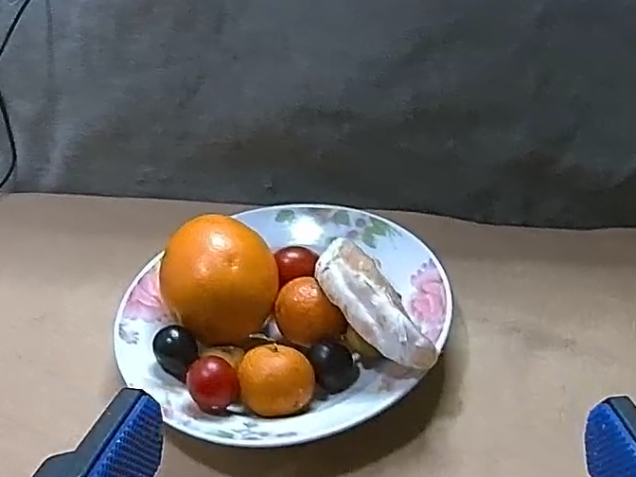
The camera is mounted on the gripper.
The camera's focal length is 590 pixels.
**Question:** Splitting the picture with one vertical line so the peeled pomelo segment @ (347, 273) and the orange @ (216, 273) land on different sides, which side gets the peeled pomelo segment @ (347, 273): left or right?
**Answer:** right

**Question:** Measuring each object's horizontal distance from the right edge of the image, which is farther, the orange @ (216, 273) or the peeled pomelo segment @ (347, 273)?
**Answer:** the orange

